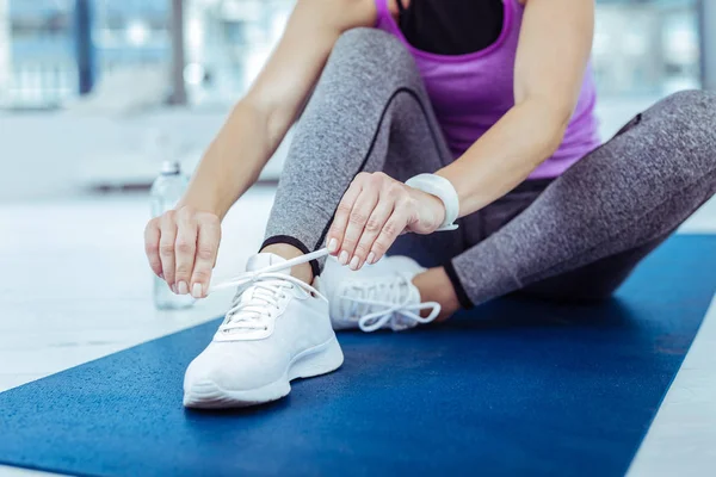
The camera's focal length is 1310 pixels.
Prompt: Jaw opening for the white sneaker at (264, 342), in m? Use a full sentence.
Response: Side to side, the width of the white sneaker at (264, 342) is about 0.105 m.

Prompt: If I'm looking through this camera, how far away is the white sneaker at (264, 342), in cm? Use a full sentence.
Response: In this image, the depth of the white sneaker at (264, 342) is roughly 133.8 cm.

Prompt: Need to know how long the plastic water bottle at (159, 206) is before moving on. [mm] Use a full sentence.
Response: The length of the plastic water bottle at (159, 206) is about 234 mm.

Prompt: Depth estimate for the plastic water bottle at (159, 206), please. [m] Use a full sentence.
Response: In this image, the depth of the plastic water bottle at (159, 206) is roughly 2.125 m.

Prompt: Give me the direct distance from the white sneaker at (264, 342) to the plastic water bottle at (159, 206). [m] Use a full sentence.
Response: Measured point to point, the white sneaker at (264, 342) and the plastic water bottle at (159, 206) are 0.833 m apart.

